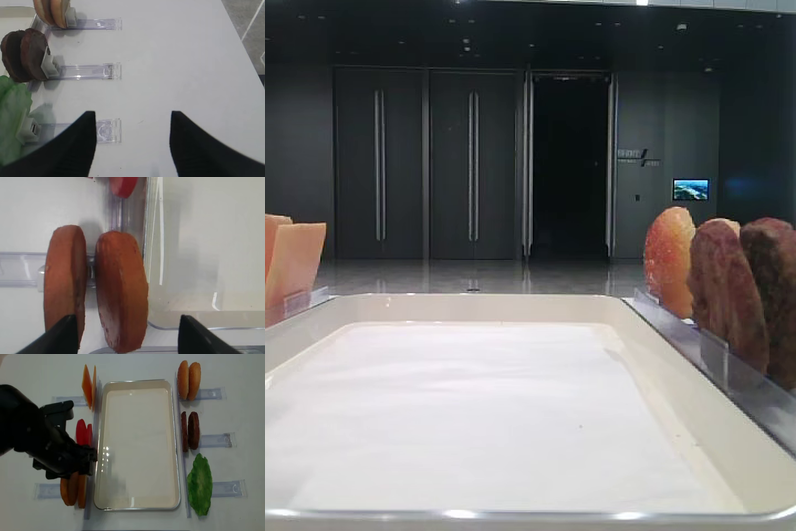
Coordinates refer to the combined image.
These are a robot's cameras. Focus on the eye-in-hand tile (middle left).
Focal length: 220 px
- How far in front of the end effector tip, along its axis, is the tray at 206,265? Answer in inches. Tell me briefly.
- About 4.6 in, forward only.
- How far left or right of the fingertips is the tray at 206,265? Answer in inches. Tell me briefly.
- Probably 3.4 in right.
